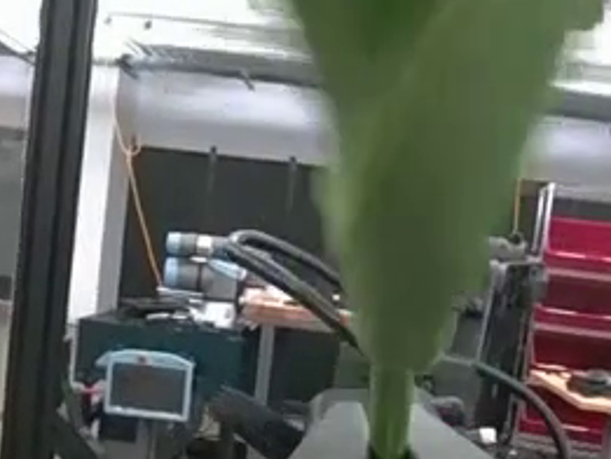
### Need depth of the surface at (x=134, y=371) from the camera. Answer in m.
2.548 m

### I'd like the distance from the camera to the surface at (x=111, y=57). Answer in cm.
458.9 cm

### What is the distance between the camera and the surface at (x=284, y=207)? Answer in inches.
178.6 in

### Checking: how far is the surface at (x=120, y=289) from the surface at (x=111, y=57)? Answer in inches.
54.2 in

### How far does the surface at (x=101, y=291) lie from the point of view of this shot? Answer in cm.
441.7 cm

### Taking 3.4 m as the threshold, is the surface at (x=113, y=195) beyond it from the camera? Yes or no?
yes

